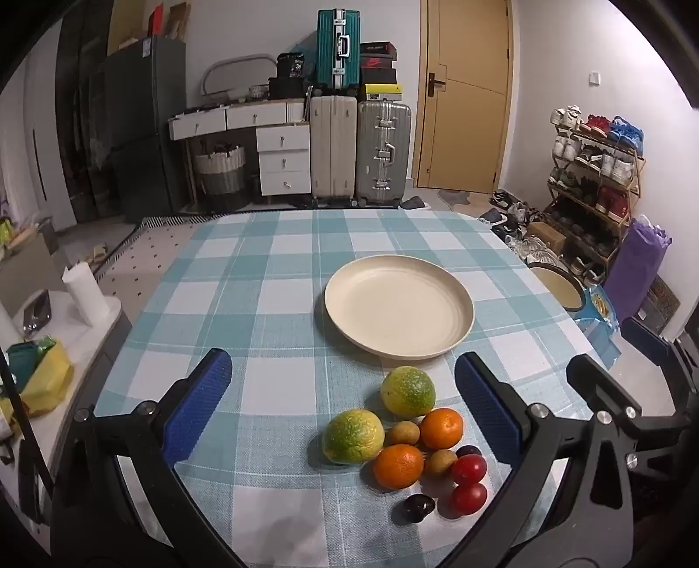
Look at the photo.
Point column 437, row 219 appears at a camera distance of 0.78 meters.
The image puts point column 237, row 108 at a depth of 1.65 meters.
Between point column 275, row 468 and point column 156, row 231, the one lying at greater depth is point column 156, row 231.
Given point column 299, row 136 and point column 542, row 131, the farther one from the lens is point column 542, row 131.
The depth of point column 246, row 319 is 0.42 meters.
Between point column 246, row 319 and point column 237, row 108, the distance is 1.92 meters.
Point column 275, row 468 lies at a distance from point column 542, row 131 of about 3.45 meters.
